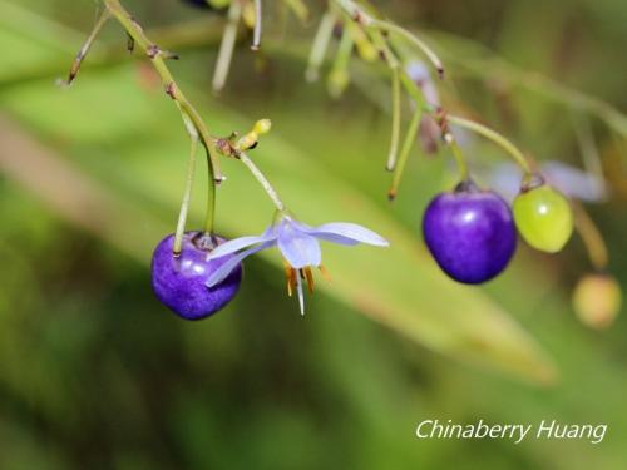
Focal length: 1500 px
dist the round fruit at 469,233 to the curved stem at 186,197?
~1.4 inches
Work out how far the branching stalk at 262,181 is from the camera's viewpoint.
~6.0 inches
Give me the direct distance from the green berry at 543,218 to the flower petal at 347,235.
~1.2 inches
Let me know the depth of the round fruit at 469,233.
~6.8 inches
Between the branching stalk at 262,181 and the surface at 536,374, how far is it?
~3.6 inches
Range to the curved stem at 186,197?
~6.1 inches
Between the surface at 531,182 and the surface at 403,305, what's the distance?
~2.3 inches
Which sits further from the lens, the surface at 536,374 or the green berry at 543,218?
the surface at 536,374
